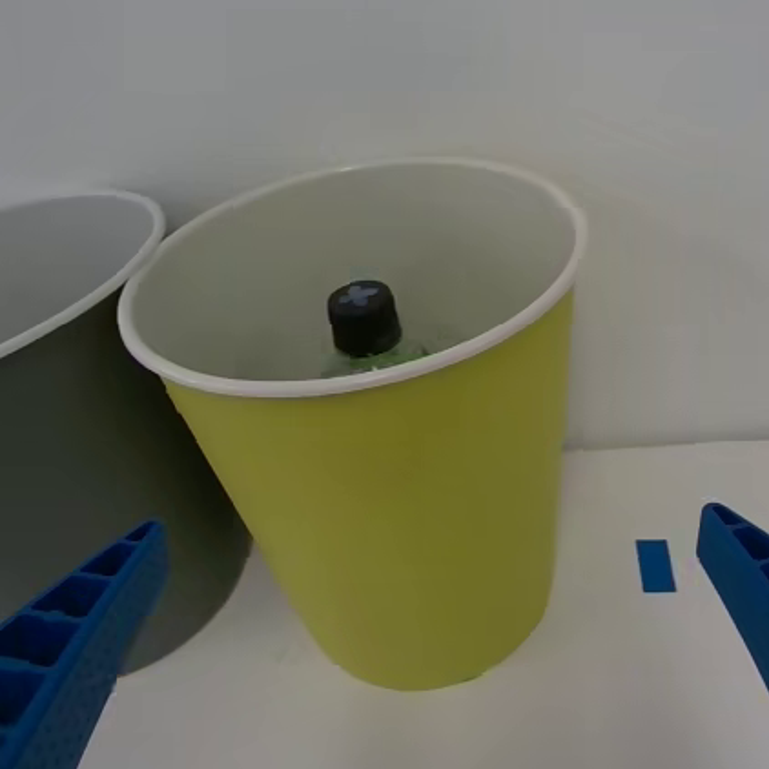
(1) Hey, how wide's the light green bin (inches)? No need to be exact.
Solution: 7 in
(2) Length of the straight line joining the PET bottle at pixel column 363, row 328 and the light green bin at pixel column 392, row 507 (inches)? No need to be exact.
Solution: 3 in
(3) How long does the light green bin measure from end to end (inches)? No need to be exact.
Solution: 11 in
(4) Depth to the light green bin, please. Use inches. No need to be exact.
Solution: 11 in
